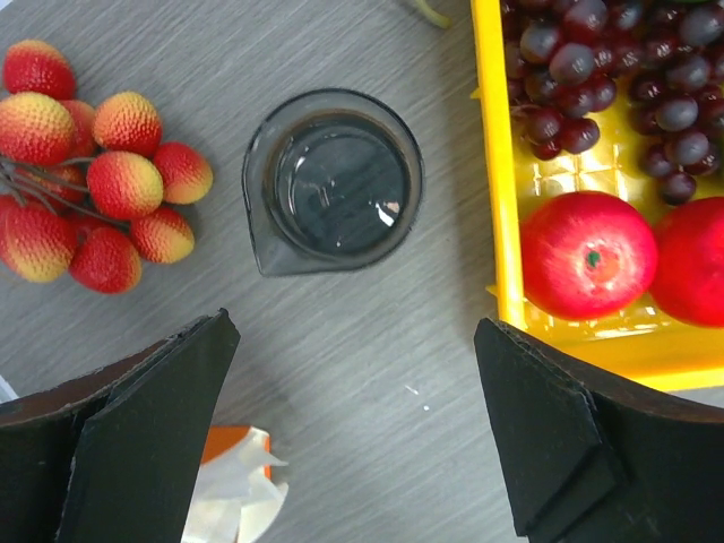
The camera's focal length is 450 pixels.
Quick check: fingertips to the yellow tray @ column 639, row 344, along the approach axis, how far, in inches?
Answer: about 2.6 in
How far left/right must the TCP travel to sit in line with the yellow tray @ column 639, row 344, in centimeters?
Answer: 18.4 cm right
